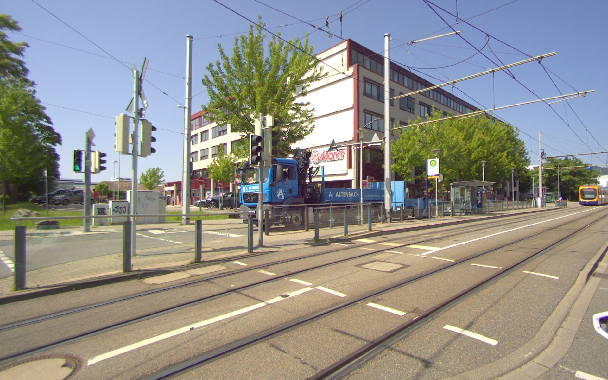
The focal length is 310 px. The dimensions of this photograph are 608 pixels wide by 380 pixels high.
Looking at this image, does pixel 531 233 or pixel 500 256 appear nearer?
pixel 500 256

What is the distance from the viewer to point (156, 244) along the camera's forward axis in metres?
8.63

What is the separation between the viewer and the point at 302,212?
45.5 ft

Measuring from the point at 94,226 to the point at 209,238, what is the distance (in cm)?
679

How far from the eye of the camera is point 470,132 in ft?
123

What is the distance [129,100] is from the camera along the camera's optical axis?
775cm

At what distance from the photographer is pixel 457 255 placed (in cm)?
751

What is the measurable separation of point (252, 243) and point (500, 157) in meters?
38.8

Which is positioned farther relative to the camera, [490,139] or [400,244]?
[490,139]

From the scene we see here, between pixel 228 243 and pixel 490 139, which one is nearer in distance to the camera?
pixel 228 243

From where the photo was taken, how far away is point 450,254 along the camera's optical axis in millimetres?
7600

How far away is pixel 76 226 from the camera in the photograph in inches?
519

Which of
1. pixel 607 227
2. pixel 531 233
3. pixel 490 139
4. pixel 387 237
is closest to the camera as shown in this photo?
pixel 387 237

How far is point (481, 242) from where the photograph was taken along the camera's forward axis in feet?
31.1

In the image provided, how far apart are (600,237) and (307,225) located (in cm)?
1045

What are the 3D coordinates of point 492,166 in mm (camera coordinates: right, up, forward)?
(23667, 3114, 39714)

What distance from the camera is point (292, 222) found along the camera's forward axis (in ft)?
43.7

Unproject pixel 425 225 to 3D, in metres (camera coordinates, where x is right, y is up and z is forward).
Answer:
(5.56, -1.50, 14.50)

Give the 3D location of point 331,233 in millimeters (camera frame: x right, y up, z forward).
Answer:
(870, -1362, 10754)

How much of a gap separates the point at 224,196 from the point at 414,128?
66.4 ft

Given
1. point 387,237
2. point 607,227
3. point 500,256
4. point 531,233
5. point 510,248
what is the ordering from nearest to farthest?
1. point 500,256
2. point 510,248
3. point 387,237
4. point 531,233
5. point 607,227

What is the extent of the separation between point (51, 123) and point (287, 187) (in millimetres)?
40698

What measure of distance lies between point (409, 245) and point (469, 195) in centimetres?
1938
